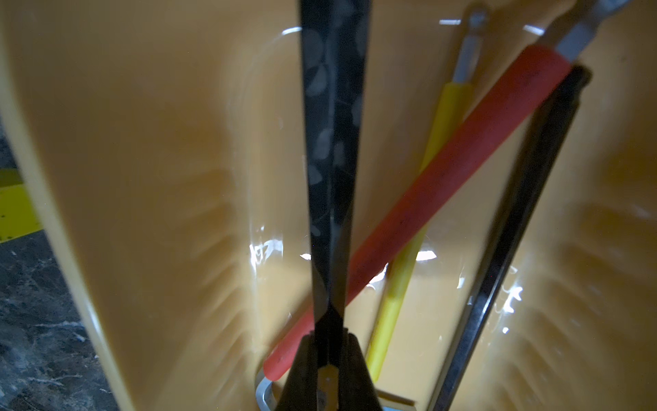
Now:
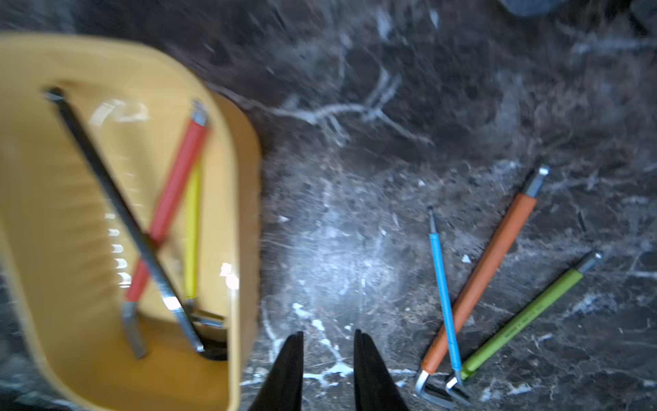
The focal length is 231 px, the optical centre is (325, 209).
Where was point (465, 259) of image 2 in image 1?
out of view
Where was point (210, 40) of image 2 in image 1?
out of view
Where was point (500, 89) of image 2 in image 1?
out of view
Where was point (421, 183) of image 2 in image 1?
out of view
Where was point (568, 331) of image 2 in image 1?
out of view
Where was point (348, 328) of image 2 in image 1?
out of view
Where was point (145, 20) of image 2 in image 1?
out of view
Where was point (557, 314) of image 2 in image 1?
out of view
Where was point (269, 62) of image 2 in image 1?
out of view
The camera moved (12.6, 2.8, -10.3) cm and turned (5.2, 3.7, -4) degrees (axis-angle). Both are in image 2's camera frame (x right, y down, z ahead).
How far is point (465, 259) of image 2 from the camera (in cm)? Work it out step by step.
Same point in image 1: out of view, so can't triangulate
Depth ≈ 18.8 cm
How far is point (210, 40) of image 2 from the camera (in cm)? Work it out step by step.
Same point in image 1: out of view, so can't triangulate
Depth ≈ 17.9 cm
